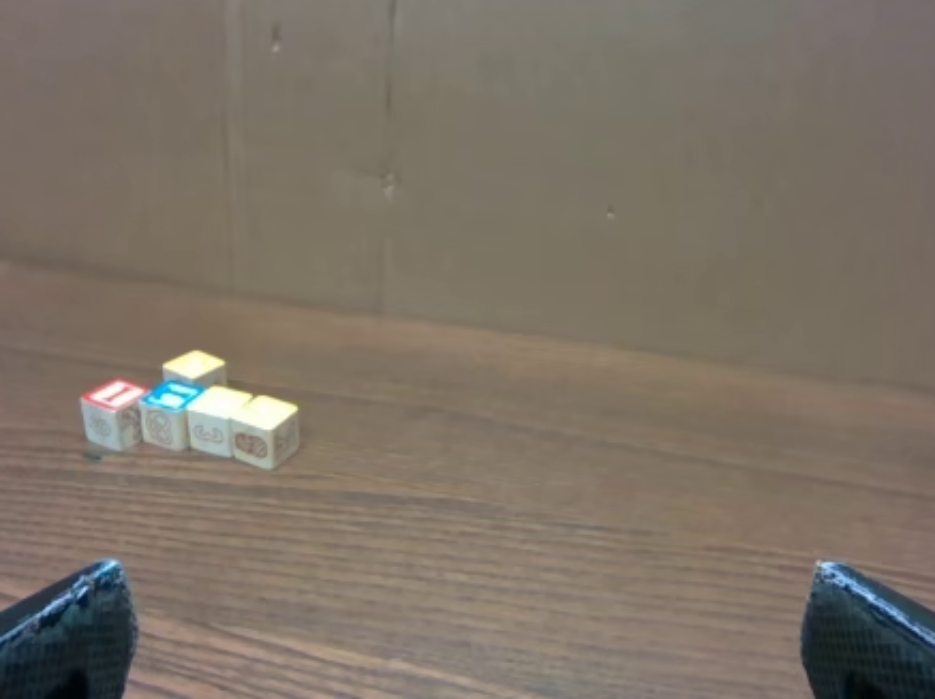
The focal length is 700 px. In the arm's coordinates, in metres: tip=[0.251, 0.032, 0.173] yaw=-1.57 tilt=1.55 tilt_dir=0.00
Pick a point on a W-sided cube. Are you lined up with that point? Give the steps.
W-sided cube: pixel (112, 413)
Where the gripper would land if lowered vertically: below the picture
Gap right in the picture ≈ -0.202 m
Gap up in the picture ≈ 0.283 m
Picture right, in the arm's axes = (cos(yaw), sin(yaw)) = (cos(-1.57), sin(-1.57)) = (0.001, -1.000)
Picture up, in the arm's axes = (-sin(yaw), cos(yaw)) = (1.000, 0.001)
Move = gap right × picture right + gap up × picture up = -0.202 × (0.001, -1.000) + 0.283 × (1.000, 0.001) = (0.283, 0.202) m
New position = tip + move = (0.251, 0.032) + (0.283, 0.202) = (0.534, 0.234) m
Length of the move = √(0.283² + 0.202²) = 0.348 m
Lined up (within 0.02 m)? 0.348 ≥ 0.02, so no
